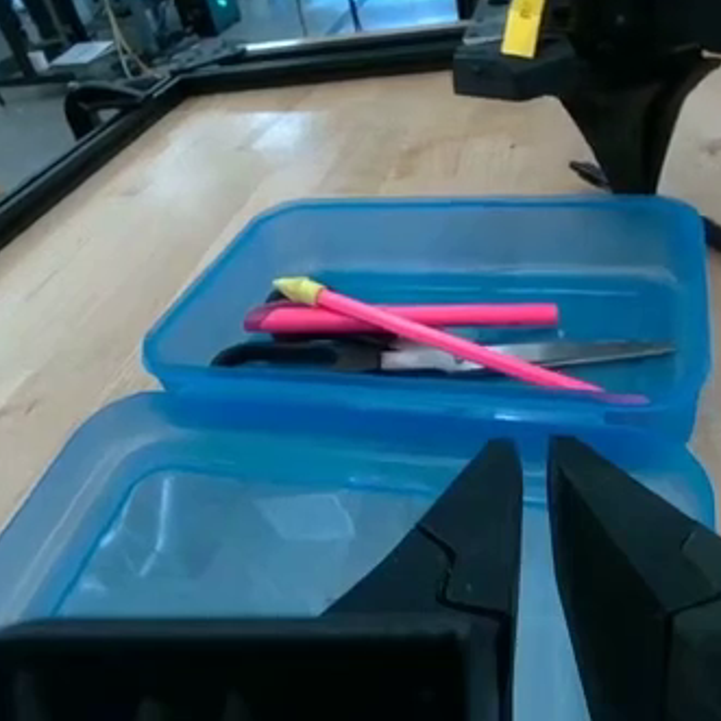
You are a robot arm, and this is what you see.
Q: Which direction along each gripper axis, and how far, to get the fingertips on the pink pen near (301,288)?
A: 8.1 cm left; 3.2 cm down; 20.8 cm forward
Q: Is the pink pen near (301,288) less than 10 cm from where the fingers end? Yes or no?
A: No
